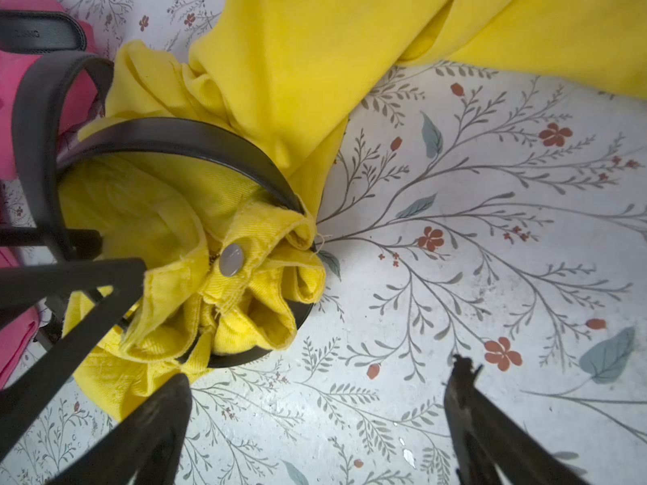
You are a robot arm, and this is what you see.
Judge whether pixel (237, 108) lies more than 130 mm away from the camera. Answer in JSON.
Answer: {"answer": true}
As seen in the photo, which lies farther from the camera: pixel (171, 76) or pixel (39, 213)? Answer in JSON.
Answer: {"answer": "pixel (171, 76)"}
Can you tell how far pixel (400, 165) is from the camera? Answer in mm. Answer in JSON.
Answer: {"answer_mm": 196}
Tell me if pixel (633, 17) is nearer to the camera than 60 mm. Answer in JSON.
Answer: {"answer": false}
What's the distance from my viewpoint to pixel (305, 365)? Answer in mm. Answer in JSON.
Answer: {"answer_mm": 212}
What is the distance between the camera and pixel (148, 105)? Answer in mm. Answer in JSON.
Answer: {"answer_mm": 167}
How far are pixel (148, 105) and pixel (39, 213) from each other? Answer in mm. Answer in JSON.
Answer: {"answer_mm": 85}
